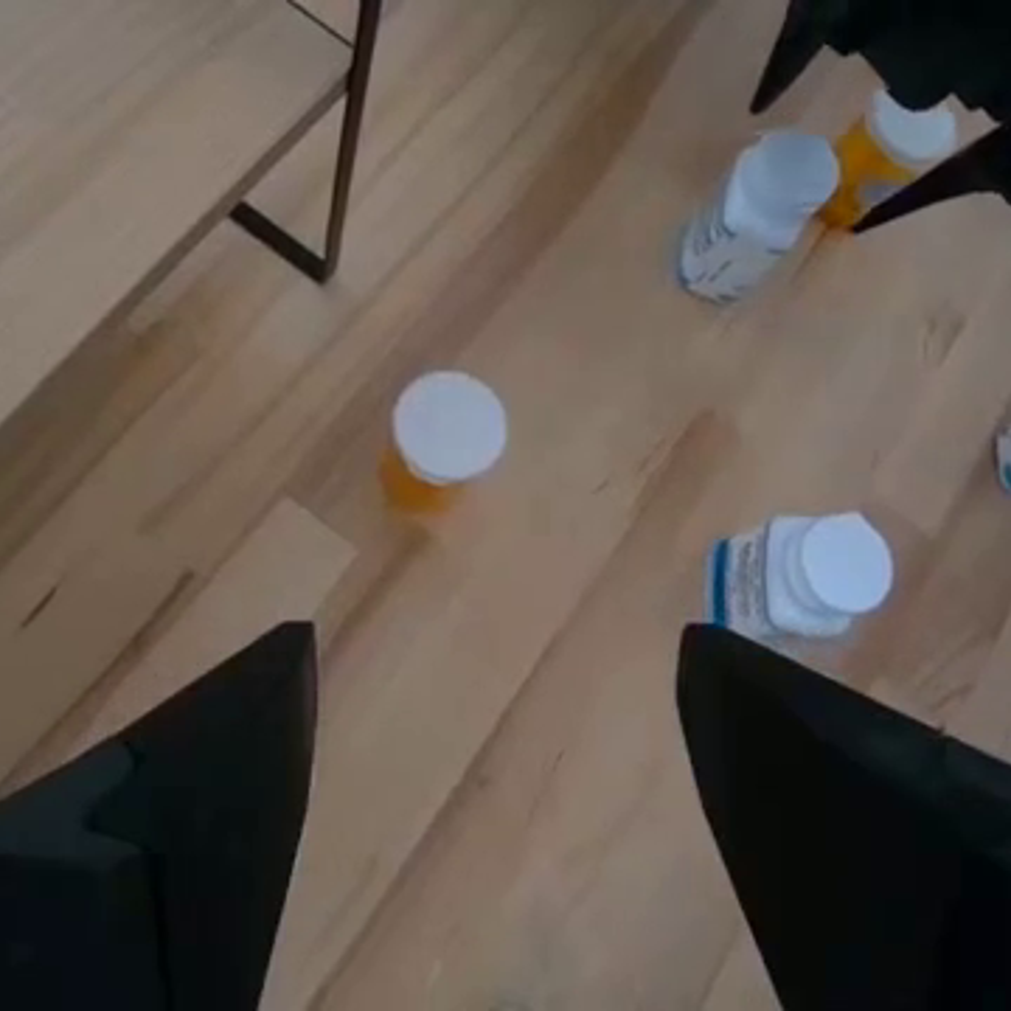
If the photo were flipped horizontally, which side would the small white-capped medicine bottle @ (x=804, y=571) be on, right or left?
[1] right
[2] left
2

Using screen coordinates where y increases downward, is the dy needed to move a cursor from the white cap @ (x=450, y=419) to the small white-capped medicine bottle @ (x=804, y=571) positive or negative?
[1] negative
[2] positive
2

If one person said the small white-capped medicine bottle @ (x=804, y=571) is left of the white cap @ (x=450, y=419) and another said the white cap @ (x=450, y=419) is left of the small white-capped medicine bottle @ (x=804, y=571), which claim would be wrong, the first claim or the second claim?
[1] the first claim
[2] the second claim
1

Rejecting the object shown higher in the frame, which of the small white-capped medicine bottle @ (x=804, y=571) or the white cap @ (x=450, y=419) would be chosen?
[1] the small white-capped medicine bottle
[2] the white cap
1

